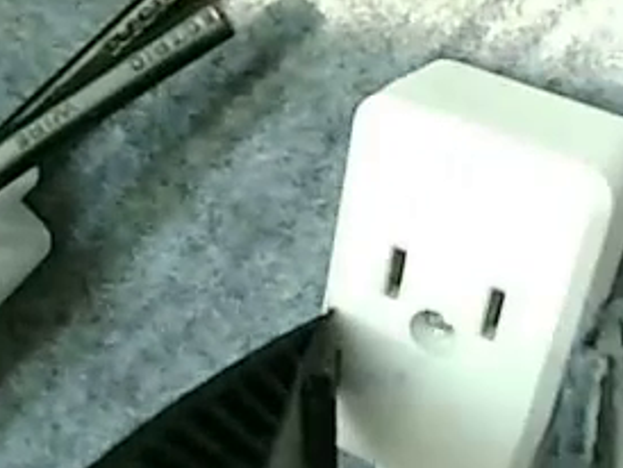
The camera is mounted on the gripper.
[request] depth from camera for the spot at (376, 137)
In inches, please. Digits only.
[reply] 4.6
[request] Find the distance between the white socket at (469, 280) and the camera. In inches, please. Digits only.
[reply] 4.7
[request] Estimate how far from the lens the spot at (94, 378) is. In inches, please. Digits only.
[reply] 6.4
